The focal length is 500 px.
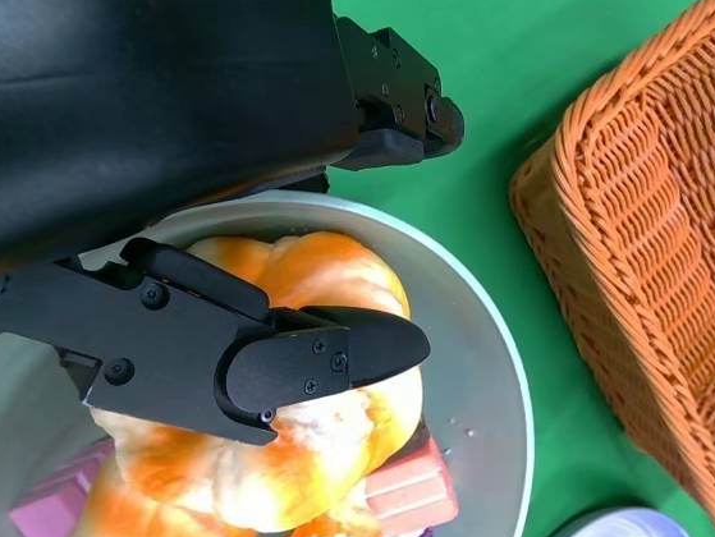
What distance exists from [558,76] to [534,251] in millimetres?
108

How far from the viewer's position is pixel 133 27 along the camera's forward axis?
7.0cm

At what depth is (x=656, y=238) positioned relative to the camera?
327 mm

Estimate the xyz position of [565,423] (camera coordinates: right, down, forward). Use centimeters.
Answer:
(13.7, 10.2, 32.0)

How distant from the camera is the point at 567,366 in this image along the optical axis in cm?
31.8

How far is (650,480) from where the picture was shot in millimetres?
352

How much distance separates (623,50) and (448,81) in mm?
136

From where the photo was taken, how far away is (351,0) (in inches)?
9.98

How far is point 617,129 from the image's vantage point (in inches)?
12.13

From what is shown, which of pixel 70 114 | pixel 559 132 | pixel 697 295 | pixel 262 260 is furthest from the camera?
pixel 697 295

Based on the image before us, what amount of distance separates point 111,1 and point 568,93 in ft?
0.975

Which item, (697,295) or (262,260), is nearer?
(262,260)

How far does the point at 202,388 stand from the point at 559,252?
22.4 cm

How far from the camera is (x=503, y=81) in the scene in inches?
11.36

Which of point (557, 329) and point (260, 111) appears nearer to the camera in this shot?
point (260, 111)

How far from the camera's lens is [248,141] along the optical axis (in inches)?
3.27

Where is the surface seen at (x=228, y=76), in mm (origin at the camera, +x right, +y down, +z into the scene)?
(-20, -30, 80)
